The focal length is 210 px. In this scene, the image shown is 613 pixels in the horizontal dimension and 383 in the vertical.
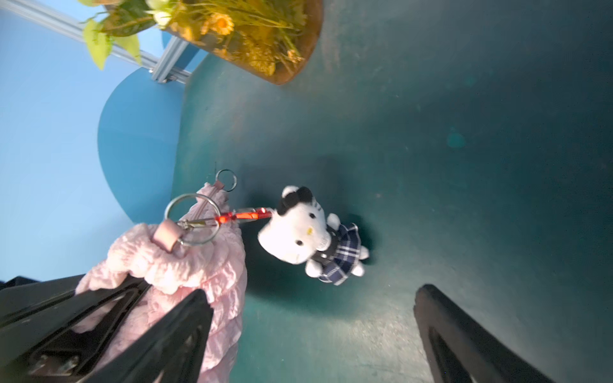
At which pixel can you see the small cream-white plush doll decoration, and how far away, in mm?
[305, 232], 189 mm

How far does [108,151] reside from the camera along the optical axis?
0.654 m

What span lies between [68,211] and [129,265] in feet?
2.239

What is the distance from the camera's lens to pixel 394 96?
22.1 cm

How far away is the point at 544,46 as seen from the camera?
149 millimetres

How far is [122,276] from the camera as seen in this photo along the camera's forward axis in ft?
0.506

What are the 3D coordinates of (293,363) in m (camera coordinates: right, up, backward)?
(-0.016, -0.209, -0.262)

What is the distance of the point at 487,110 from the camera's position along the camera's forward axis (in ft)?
0.546

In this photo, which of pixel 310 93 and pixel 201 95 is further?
pixel 201 95

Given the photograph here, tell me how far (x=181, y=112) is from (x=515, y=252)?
0.908 meters

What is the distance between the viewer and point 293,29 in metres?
0.301

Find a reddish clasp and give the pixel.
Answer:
(245, 215)

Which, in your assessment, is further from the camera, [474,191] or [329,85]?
[329,85]

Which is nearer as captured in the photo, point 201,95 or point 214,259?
point 214,259

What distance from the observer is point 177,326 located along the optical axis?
0.076 metres

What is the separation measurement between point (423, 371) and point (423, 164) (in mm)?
158

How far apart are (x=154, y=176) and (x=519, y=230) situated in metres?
0.880

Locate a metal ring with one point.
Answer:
(192,219)

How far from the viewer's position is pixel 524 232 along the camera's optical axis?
144 millimetres

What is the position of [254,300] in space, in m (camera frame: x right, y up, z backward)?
(-0.081, -0.174, -0.332)
